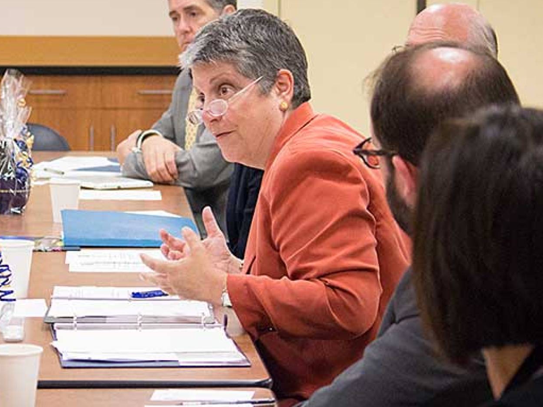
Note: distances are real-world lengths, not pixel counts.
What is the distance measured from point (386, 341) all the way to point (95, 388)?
562 millimetres

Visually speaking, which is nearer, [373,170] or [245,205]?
[373,170]

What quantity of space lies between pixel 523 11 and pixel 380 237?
6.70m

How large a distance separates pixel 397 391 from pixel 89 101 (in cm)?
1141

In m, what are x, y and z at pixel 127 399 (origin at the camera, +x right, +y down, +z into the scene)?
(-0.19, 0.26, 2.96)

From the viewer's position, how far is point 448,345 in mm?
1978

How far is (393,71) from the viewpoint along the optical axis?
2789 millimetres

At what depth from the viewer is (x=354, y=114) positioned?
1053cm

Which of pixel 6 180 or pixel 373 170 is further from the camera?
pixel 6 180

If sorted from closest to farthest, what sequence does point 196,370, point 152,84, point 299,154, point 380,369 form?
1. point 380,369
2. point 196,370
3. point 299,154
4. point 152,84

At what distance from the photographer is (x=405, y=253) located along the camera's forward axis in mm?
3836

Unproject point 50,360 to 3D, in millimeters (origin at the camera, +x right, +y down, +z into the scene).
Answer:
(-332, 236, 3288)

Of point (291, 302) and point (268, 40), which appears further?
point (268, 40)

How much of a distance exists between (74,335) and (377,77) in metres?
0.94

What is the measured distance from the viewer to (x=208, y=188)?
775cm

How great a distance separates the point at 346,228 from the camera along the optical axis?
3668 millimetres

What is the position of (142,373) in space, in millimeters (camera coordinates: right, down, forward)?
(-188, 247, 3183)

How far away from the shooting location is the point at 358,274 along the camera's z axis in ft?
11.9

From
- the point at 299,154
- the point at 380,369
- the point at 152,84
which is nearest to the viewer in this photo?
the point at 380,369

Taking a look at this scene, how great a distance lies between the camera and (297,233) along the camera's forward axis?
3.71m

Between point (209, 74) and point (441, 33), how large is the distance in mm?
1488

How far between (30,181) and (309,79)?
413 cm

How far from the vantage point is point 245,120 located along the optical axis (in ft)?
14.1
